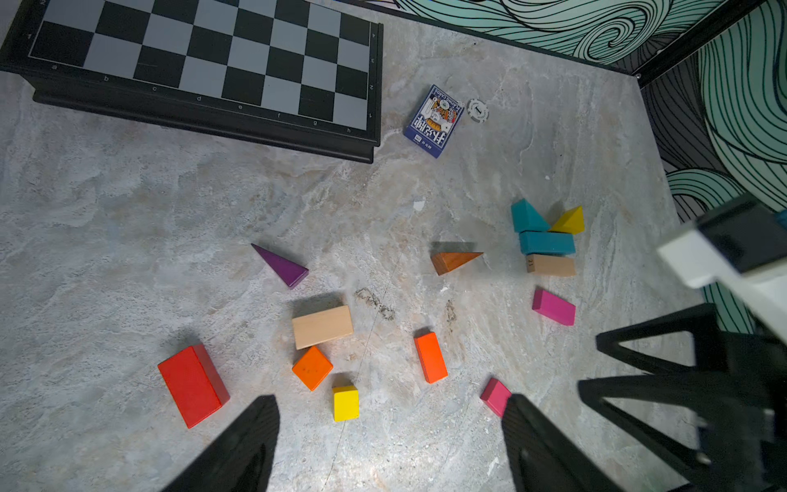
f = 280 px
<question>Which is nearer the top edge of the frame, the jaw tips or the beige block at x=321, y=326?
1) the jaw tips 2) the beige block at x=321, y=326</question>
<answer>2</answer>
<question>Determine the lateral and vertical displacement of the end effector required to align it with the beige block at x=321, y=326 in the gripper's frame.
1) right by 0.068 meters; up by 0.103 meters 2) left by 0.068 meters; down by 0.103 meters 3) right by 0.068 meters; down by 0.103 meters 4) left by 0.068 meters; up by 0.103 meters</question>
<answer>2</answer>
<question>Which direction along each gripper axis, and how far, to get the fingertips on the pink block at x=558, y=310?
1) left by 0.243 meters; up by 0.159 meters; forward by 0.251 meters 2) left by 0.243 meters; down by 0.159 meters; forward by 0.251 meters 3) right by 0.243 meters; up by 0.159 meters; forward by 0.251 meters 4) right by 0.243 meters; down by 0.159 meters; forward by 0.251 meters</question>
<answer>4</answer>
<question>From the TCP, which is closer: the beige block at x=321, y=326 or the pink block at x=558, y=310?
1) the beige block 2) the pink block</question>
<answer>1</answer>
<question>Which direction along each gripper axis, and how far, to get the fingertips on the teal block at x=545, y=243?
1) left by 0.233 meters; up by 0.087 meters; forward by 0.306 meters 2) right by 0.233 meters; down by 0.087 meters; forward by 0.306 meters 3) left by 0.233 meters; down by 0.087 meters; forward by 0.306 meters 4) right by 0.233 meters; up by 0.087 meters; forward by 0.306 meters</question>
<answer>2</answer>
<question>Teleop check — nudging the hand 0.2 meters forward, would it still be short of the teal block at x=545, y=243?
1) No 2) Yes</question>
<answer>2</answer>
